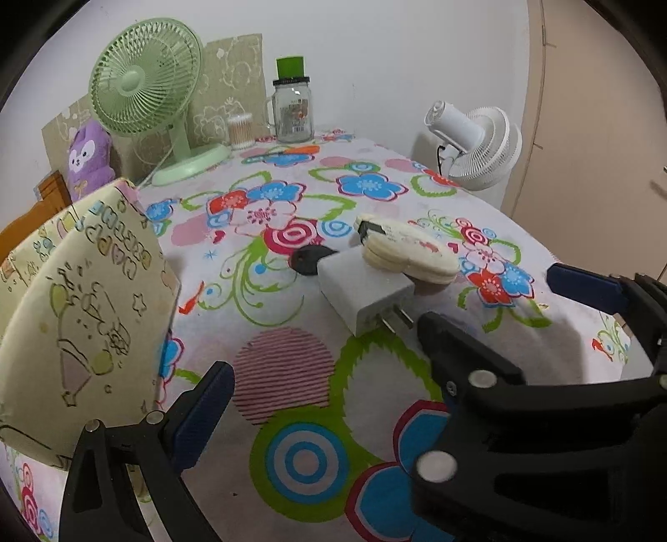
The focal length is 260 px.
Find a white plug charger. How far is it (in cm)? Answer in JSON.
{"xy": [362, 292], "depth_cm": 13.4}
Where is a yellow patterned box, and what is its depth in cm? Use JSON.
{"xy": [128, 287], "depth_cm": 10.4}
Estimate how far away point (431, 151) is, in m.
0.737
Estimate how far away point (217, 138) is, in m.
0.482
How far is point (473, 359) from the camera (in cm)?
6.6
